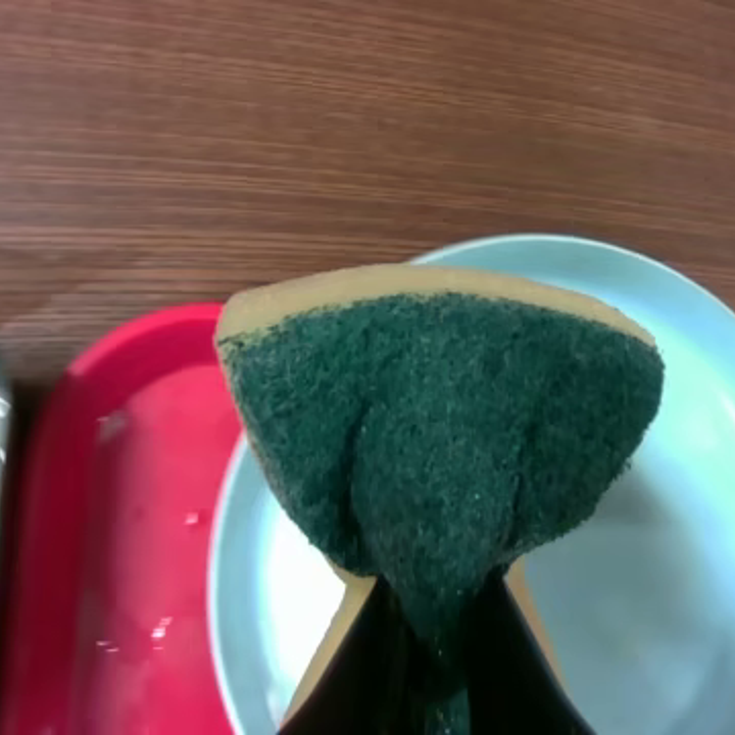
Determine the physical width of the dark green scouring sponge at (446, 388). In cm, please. 4.7 centimetres
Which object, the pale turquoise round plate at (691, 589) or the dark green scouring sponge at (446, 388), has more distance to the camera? the pale turquoise round plate
